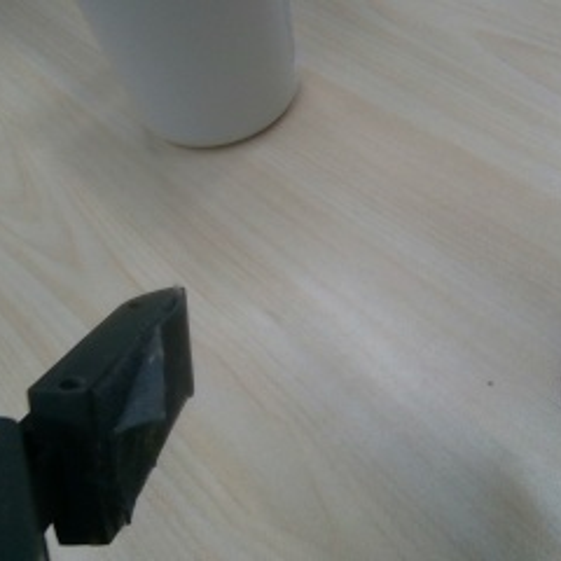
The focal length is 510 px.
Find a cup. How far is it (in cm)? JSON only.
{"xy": [199, 52], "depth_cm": 16.5}
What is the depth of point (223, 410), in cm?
14.5
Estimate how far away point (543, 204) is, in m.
0.171
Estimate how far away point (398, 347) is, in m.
0.150
